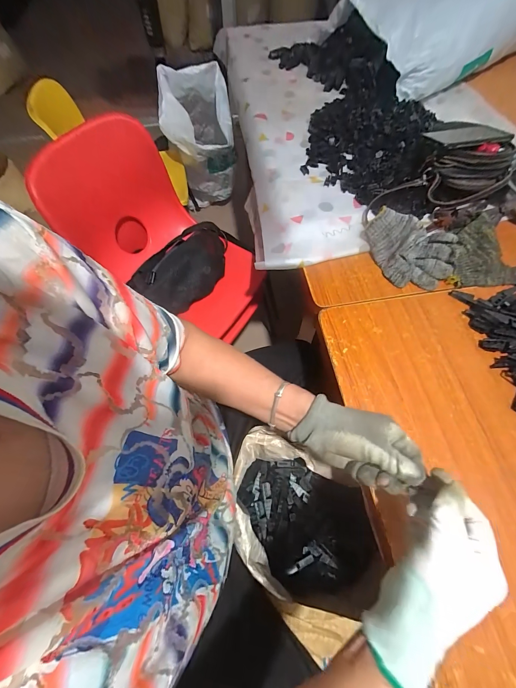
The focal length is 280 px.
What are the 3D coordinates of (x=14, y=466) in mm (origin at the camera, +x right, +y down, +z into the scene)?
(-142, 71, 163)

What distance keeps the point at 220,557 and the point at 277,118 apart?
93.2cm

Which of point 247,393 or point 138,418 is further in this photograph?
point 247,393

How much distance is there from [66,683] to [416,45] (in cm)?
115.3

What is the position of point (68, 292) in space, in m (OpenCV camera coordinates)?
(-0.137, -0.037, 0.202)

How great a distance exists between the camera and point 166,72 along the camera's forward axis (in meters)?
0.94

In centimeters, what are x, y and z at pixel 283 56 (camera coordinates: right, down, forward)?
(7.7, -85.9, 83.9)

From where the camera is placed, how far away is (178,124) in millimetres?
995

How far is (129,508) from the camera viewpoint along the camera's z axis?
0.22 meters

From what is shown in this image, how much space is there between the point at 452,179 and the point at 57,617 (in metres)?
0.78

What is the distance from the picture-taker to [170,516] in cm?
24.8

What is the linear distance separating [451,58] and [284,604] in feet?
4.04

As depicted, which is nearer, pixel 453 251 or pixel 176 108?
pixel 453 251

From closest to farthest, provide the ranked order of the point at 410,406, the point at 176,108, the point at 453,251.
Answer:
1. the point at 410,406
2. the point at 453,251
3. the point at 176,108

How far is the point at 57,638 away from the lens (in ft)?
0.48

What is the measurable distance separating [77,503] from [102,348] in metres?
0.11

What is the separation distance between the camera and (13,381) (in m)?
0.16

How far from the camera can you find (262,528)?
56.3 centimetres

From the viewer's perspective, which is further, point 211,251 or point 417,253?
point 211,251

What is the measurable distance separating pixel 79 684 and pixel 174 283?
0.63m

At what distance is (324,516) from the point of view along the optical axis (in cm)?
58.6

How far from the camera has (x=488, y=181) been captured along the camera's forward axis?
53.3 cm

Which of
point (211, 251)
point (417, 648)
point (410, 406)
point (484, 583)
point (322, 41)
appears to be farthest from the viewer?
point (322, 41)
